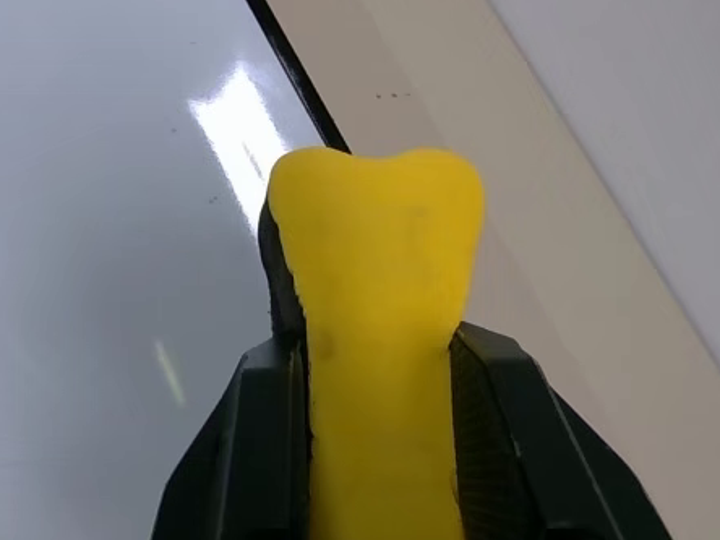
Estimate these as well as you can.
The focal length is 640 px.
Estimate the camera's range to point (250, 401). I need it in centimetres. Around 7.3 centimetres.
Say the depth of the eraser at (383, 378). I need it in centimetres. It's about 9.1 centimetres away.
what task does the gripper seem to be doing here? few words Probably wiping a glossy board
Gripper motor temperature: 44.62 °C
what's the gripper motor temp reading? The gripper motor temperature reads 44.62 °C.
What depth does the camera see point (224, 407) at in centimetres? 7.7 centimetres.
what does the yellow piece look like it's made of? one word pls Foam
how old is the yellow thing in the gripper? Can't tell from the photo
